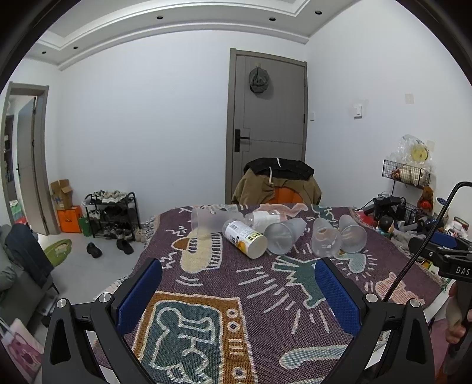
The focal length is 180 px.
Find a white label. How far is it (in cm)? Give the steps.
Position in the image: (241, 235)
Opposite edges: (233, 244), (248, 226)
Apparent size = √((248 - 233)² + (244 - 226)²) = 23 px
Real size ≈ 6.0 cm
Distance = focal length · real size / apparent size = 180 · 6.0 / 23 = 47.0 cm
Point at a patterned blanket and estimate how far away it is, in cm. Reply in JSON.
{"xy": [227, 317], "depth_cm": 26.9}
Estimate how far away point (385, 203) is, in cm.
57.2
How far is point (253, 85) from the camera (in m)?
1.544
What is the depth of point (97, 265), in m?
1.292
